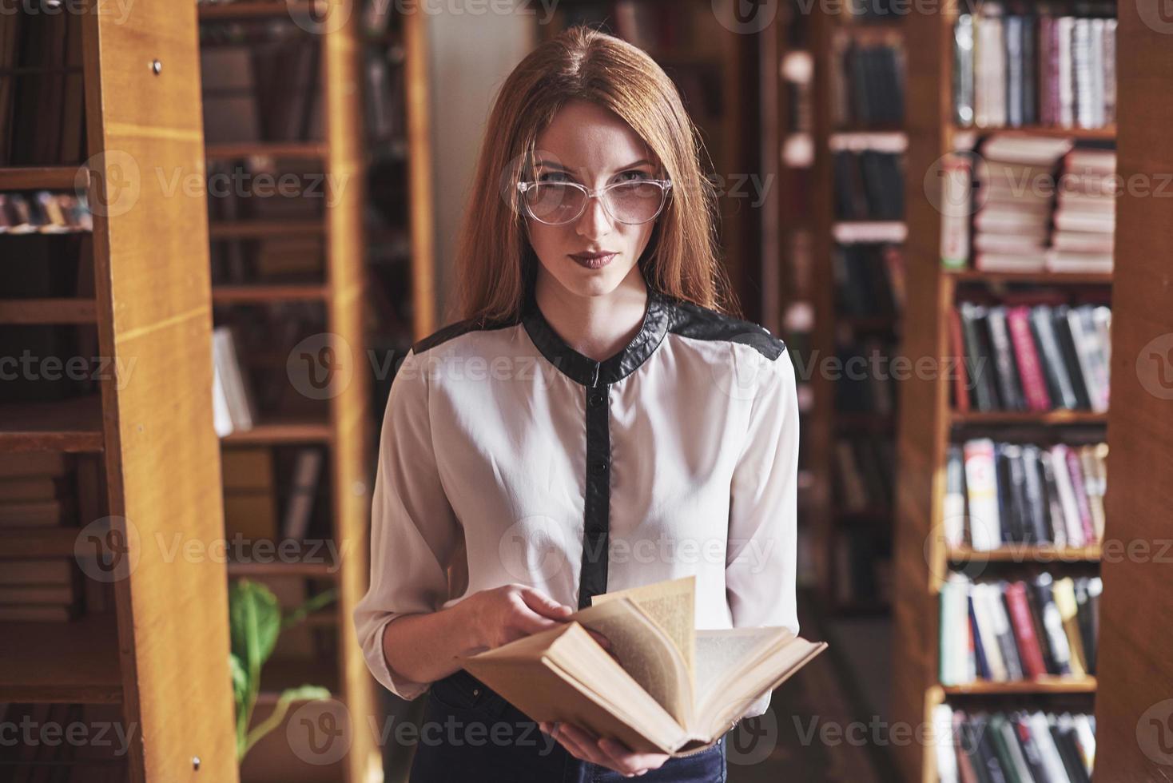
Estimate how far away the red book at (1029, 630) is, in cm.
269.7
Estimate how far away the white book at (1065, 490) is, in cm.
270.5
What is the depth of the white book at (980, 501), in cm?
270.7
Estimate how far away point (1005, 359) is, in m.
2.701
